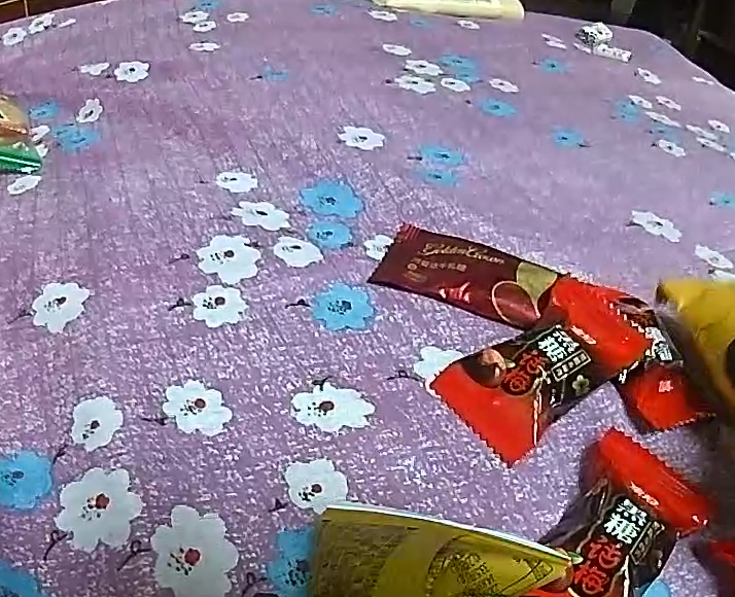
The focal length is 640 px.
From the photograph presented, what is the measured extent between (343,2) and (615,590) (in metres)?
0.533

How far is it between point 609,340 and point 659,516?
6.4 cm

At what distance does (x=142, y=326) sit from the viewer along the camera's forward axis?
0.196 meters

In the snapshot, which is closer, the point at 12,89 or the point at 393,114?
the point at 393,114

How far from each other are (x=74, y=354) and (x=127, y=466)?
5.1 cm

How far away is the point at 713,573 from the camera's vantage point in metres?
0.140

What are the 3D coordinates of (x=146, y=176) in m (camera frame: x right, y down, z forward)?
(-0.100, -0.059, 0.276)

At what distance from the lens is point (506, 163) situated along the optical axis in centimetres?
31.4

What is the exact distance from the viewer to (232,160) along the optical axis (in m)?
0.290

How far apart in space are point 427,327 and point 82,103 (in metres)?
0.274

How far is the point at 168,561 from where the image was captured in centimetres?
13.3

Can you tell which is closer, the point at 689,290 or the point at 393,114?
the point at 689,290

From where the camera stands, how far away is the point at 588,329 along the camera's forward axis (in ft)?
0.631

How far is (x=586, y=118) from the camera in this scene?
378 mm

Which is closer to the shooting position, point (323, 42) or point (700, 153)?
point (700, 153)

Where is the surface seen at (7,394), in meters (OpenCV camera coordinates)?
(-0.110, 0.024, 0.170)

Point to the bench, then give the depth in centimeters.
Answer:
(506, 146), 33.0 centimeters

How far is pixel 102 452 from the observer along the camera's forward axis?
0.511 feet
